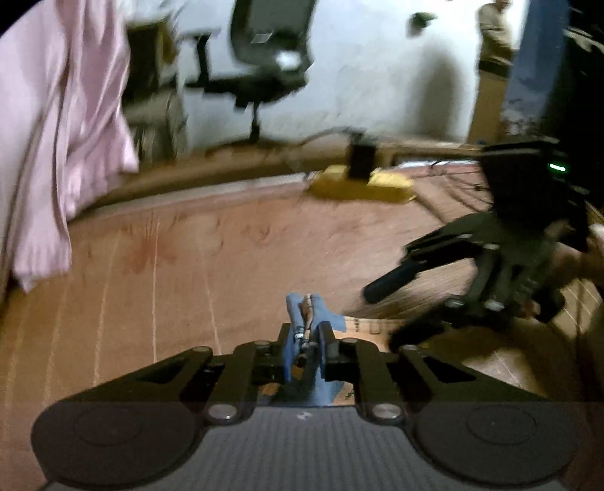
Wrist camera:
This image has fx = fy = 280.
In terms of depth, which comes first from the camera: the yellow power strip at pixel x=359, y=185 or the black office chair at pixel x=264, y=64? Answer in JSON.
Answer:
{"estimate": "yellow power strip"}
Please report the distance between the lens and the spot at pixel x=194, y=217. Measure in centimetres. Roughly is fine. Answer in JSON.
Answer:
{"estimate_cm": 35}
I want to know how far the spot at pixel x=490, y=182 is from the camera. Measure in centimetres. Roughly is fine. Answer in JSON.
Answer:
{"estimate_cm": 18}
